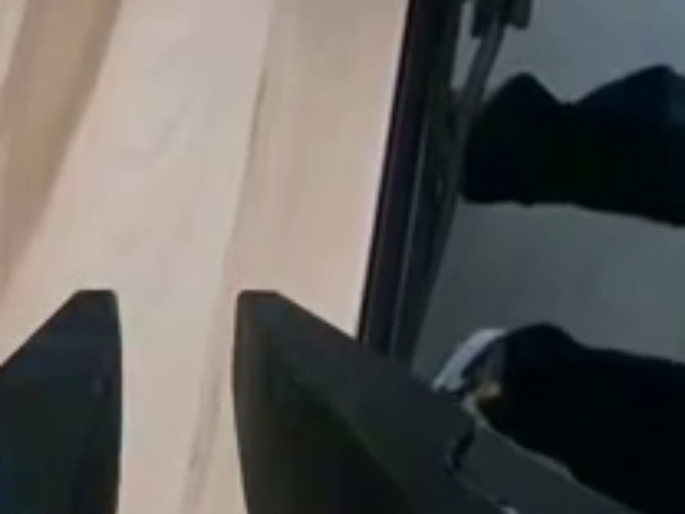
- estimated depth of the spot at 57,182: 310 mm
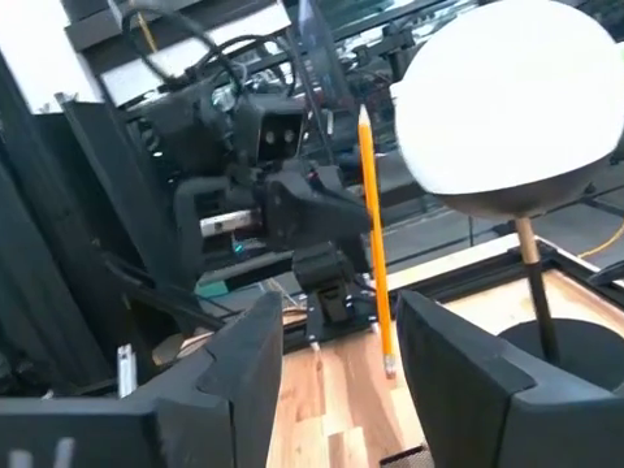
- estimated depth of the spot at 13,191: 2138 mm
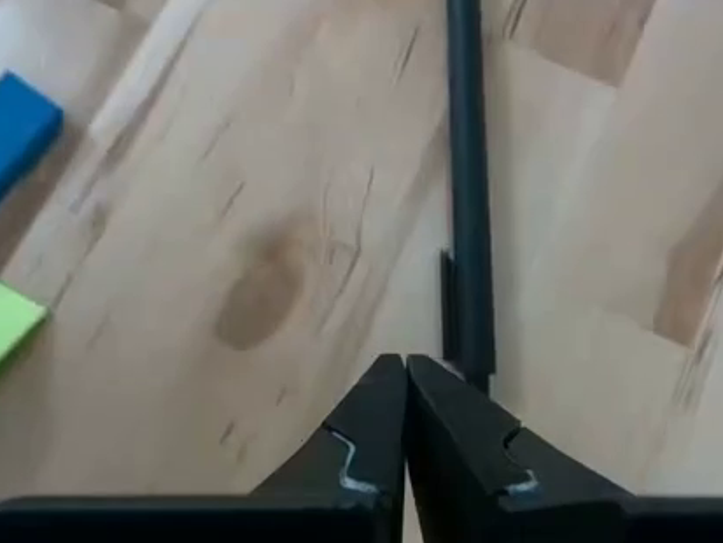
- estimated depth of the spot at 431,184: 155 mm
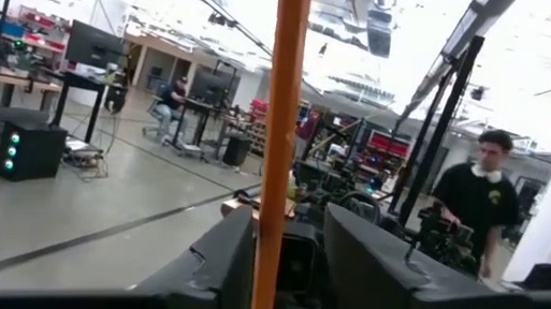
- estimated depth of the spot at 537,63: 4602 mm
